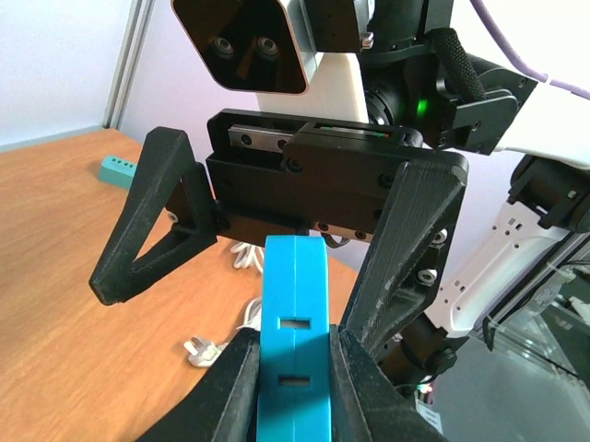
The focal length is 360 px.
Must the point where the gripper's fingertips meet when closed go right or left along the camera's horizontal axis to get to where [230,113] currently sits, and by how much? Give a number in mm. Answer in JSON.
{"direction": "left", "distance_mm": 31}

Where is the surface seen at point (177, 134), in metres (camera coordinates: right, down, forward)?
(-0.051, -0.037, 0.159)

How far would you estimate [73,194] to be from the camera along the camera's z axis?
0.590m

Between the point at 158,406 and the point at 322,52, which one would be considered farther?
the point at 158,406

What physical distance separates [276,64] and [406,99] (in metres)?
0.130

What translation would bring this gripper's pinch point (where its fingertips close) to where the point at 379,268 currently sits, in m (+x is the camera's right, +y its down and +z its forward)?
(0.026, -0.019, 0.013)

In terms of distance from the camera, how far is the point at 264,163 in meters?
0.177

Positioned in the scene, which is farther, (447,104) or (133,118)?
(133,118)

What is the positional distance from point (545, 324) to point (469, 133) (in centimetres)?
115.1

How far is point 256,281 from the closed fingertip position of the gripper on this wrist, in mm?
542

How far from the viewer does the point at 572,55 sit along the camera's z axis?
23.53 inches

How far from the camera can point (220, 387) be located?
2.40 inches

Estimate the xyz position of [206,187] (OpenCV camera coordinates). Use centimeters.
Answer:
(-4.4, -1.6, 18.4)

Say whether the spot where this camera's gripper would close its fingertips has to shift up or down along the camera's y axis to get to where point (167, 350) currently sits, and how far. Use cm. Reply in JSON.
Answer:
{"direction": "down", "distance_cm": 13.0}

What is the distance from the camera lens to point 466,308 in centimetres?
47.3

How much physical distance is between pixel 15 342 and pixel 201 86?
589 mm

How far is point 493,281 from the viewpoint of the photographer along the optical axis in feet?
1.476

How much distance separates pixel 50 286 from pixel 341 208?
0.431 metres

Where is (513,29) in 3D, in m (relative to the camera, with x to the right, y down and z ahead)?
(0.371, -0.318, 0.601)

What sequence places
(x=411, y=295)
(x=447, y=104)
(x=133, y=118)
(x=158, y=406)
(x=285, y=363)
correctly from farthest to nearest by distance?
1. (x=133, y=118)
2. (x=158, y=406)
3. (x=447, y=104)
4. (x=411, y=295)
5. (x=285, y=363)

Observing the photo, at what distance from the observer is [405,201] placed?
4.61 inches

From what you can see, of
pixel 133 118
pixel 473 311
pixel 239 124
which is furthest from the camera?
pixel 133 118

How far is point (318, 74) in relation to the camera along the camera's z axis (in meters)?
0.146

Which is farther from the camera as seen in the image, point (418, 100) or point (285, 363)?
point (418, 100)

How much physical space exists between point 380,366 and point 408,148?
529 millimetres

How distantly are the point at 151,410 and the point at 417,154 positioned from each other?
1.274ft

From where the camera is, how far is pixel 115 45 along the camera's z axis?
747 millimetres
